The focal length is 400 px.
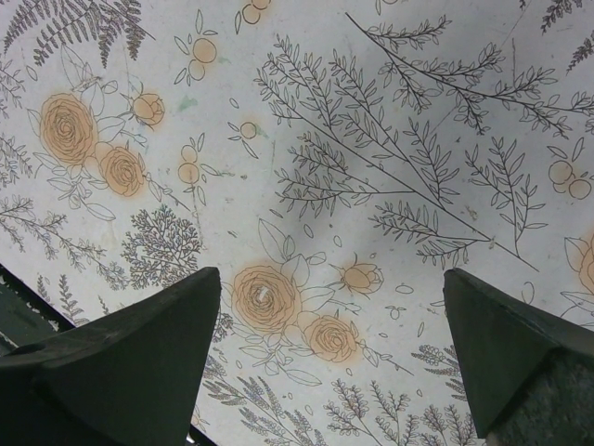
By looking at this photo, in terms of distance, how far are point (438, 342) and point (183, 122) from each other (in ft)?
0.555

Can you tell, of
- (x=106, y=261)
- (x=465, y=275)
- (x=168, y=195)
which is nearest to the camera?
(x=465, y=275)

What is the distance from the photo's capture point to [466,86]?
0.530 feet

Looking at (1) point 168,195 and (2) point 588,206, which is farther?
(1) point 168,195

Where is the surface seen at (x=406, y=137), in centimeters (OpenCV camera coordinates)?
(4.9, -3.8, 17.4)

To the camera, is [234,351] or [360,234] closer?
[360,234]

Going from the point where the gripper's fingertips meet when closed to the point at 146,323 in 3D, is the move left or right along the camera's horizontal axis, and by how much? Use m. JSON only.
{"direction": "left", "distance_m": 0.047}

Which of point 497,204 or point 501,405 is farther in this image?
point 497,204

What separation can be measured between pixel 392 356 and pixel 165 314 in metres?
0.134

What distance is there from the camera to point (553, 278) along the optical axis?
6.52 inches

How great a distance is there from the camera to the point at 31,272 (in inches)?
10.91

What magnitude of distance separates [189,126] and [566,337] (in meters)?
0.188

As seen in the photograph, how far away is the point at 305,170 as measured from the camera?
0.638ft

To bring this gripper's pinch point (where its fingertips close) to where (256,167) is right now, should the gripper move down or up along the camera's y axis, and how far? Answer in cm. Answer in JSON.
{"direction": "up", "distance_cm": 4.7}

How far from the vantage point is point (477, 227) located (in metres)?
0.172

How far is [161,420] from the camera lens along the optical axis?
0.336 feet

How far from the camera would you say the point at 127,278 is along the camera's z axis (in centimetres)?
25.0

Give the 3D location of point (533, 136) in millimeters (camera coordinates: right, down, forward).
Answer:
(97, -36, 157)

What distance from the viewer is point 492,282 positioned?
175 mm

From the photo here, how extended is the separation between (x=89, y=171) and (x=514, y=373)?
23.6 cm

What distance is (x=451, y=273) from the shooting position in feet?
0.451

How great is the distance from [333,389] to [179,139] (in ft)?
0.513

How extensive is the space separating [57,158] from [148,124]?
2.72 inches

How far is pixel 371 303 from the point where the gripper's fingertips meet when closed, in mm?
59

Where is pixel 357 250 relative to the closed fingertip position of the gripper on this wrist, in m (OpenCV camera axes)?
(0.017, -0.006, 0.046)

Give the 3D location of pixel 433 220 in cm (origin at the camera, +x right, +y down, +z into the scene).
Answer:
(6.2, -0.1, 17.8)

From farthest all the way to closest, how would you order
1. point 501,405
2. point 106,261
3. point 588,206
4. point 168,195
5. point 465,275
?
point 106,261, point 168,195, point 588,206, point 465,275, point 501,405
